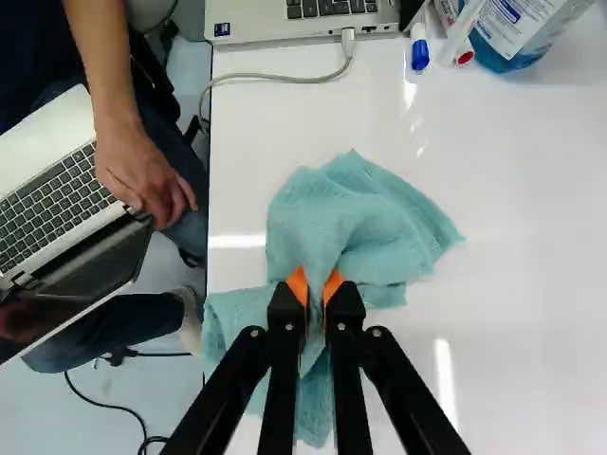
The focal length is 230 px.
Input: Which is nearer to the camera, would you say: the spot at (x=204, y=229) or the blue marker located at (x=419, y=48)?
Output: blue marker located at (x=419, y=48)
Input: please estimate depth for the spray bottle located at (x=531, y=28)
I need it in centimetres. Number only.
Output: 19.5
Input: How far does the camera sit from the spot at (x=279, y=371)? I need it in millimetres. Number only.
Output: 102
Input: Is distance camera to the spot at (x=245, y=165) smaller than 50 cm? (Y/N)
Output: Y.
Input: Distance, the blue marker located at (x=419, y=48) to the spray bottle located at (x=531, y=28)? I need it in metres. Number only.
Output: 0.097
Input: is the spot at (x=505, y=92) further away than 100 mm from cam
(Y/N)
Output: Y.
